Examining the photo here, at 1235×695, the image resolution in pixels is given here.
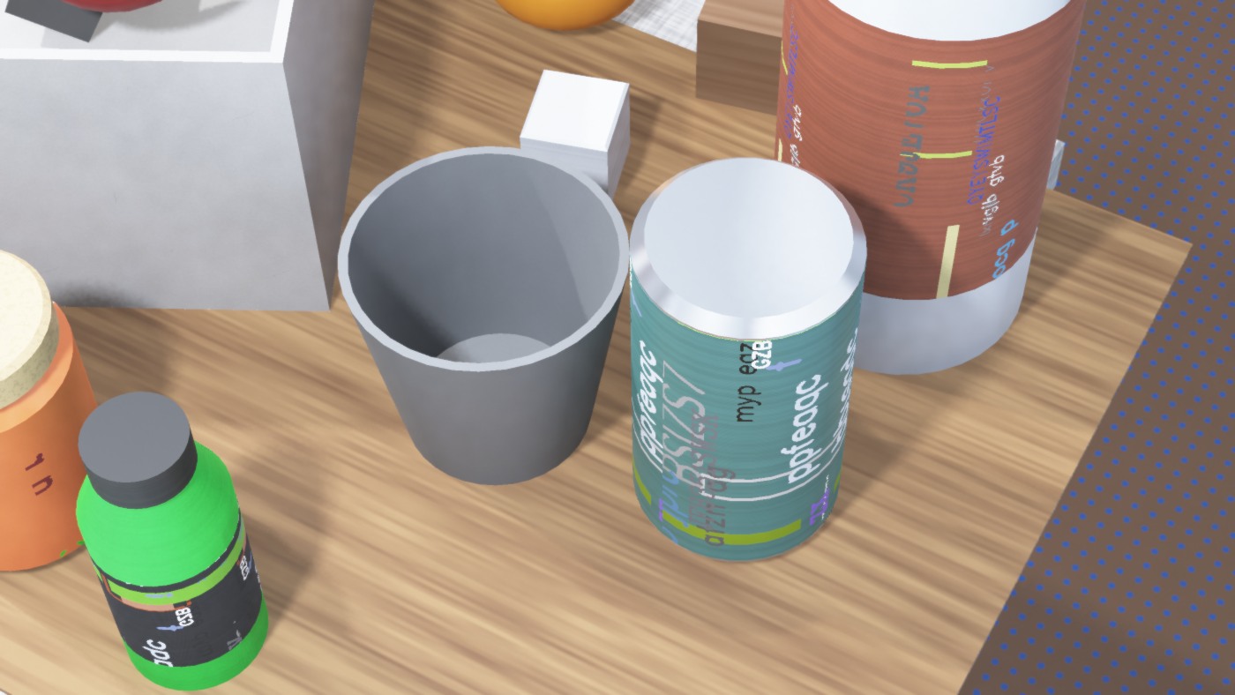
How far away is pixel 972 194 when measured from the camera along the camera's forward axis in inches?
26.01

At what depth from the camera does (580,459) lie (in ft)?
2.335

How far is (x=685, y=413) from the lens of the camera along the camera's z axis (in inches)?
24.71

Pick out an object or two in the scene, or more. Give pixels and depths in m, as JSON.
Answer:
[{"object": "bottle", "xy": [168, 544], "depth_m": 0.604}, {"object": "cube", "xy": [740, 53], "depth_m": 0.783}]

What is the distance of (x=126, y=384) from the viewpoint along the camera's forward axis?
2.403 feet

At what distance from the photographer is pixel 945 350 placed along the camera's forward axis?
72.3 centimetres

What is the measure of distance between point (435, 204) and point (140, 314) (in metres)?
0.124

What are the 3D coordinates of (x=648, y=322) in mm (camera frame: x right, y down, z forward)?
(9, -7, 611)

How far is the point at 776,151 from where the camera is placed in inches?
27.68

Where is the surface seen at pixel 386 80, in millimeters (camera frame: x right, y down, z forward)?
(-86, -99, 816)

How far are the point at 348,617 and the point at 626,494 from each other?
0.318 feet

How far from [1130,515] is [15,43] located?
1.132 meters

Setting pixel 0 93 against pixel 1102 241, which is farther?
pixel 1102 241

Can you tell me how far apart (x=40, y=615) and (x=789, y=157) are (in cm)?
27.3

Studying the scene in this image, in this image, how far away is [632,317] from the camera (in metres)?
0.627

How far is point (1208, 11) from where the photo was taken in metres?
2.072

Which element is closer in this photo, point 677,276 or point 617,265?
point 677,276
